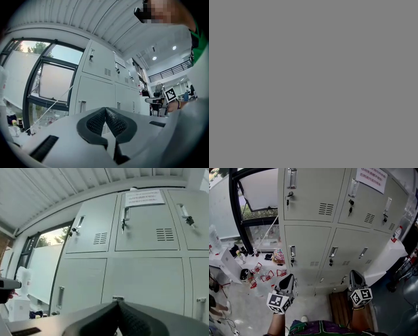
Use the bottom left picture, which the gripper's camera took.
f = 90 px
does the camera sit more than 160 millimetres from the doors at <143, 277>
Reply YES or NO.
YES.

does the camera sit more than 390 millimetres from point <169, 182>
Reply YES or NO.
YES.

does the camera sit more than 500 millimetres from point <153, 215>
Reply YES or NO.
NO.

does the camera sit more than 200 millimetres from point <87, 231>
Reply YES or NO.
YES.

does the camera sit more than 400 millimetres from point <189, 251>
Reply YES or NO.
NO.

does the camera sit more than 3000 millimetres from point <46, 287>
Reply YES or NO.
NO.

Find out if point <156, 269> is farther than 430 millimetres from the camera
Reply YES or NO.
NO.

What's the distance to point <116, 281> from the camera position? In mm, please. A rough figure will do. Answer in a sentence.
In camera coordinates, point <116, 281> has a depth of 315 millimetres.

